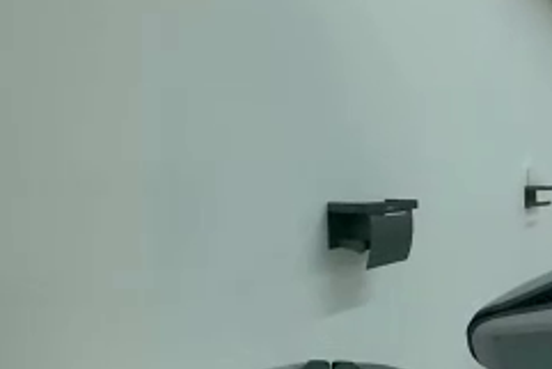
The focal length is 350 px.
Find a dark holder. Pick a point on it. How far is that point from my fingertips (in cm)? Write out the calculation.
Where the fingertips would meet: at (347, 354), depth ≈ 11.0 cm
Dark holder: at (372, 225), depth ≈ 64.3 cm
Ahead = object depth - fingertip depth = 64.3 - 11.0 = 53.3 cm
Right of the fingertips ≈ 8.2 cm
Down from the fingertips ≈ 0.3 cm
Straight-line distance = √(ahead² + right² + down²) = √(53.3² + 8.2² + 0.3²) = 53.9 cm
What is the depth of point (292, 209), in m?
0.657
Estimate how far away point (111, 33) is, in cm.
45.3
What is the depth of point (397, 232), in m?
0.689
